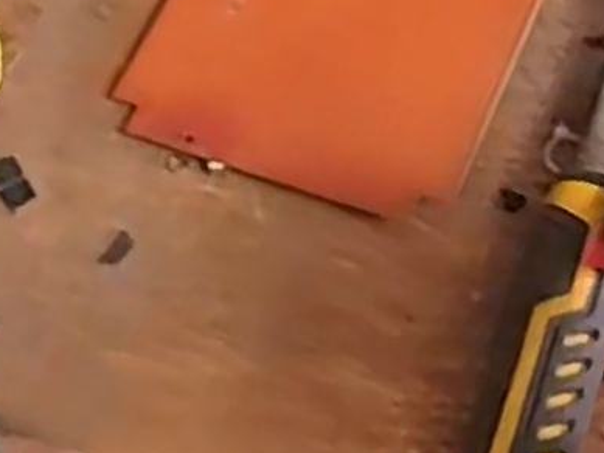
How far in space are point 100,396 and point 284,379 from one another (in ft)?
0.187

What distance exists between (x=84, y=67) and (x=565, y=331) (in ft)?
0.645

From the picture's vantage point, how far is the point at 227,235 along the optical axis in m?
0.399

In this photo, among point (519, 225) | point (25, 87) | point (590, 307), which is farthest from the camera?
point (25, 87)

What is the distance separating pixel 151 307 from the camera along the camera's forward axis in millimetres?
391

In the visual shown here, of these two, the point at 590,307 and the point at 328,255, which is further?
the point at 328,255

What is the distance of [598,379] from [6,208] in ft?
0.664

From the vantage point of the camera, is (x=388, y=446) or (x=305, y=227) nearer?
(x=388, y=446)

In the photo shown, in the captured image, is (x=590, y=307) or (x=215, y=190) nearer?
(x=590, y=307)

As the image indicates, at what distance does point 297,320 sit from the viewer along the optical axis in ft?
1.254

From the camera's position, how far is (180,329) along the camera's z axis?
385mm

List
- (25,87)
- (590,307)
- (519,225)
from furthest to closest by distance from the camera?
(25,87)
(519,225)
(590,307)

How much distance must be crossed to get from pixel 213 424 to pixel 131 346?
0.127ft

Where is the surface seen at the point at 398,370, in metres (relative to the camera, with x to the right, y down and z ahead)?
(0.030, 0.045, 0.370)

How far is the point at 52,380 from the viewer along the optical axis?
0.380 m

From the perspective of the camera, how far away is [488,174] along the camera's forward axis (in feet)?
1.289

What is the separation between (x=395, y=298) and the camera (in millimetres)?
380

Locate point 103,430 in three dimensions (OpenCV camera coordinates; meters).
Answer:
(-0.060, 0.062, 0.369)

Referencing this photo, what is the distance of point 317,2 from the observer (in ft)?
1.417

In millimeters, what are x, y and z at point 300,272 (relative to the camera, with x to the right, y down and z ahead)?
(0, 15, 390)

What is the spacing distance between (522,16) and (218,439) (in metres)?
0.180

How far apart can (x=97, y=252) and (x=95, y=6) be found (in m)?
0.100

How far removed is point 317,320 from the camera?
1.250 feet
